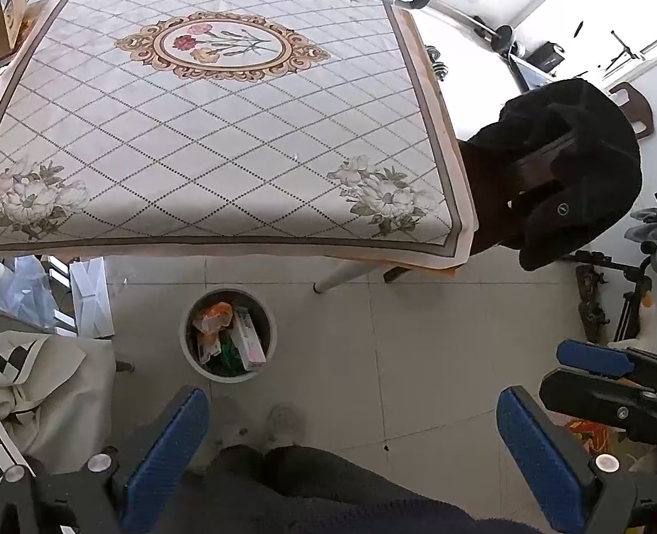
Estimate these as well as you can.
What is the Euclidean distance between the spot at 543,164 and the spot at 420,403 in mm? Answer: 969 mm
need distance the spot at 478,172 to the filled bin seen at 228,336
I need it in mm. Answer: 964 mm
Given the filled bin seen at 228,336 and the spot at 409,139, return the one closer to the camera. Answer: the spot at 409,139
Give me the depth of the spot at 478,172. I need it in mm. Answer: 1121 mm
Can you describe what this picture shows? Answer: A downward view of a tiled room shows a table with a floral, diamond-patterned cloth, a round bin with rubbish on the floor, a chair with dark fabric over it, and black gripper jaws with blue pads at the lower edges.
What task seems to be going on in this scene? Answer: It isn't clear, as the grippers are holding nothing, but they may be about to do something at the table or with the bin.
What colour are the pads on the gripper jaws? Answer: The pads on the gripper jaws are blue.
